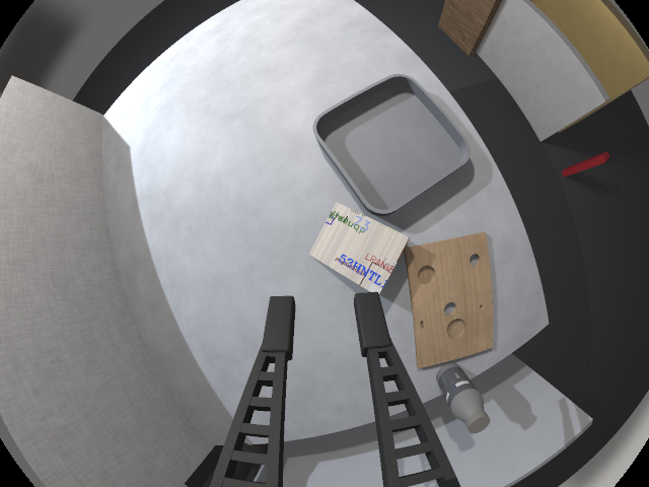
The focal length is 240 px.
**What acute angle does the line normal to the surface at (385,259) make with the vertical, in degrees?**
approx. 18 degrees

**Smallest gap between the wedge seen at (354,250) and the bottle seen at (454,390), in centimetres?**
approx. 17.9 cm

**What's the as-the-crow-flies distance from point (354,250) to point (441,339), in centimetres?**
approx. 19.7 cm

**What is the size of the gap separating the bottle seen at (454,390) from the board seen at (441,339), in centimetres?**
approx. 0.9 cm

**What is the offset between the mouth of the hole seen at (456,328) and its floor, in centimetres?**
approx. 0.6 cm

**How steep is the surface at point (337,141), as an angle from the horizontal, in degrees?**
approx. 0 degrees

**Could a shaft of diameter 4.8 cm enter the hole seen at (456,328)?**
no

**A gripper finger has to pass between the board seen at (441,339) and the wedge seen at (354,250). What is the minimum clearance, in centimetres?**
approx. 0.5 cm

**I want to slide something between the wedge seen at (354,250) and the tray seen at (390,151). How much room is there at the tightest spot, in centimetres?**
approx. 0.8 cm

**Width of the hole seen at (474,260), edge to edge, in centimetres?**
approx. 1.9 cm

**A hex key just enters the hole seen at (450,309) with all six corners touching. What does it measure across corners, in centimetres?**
approx. 2.1 cm

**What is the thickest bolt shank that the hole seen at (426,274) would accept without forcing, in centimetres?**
approx. 2.8 cm

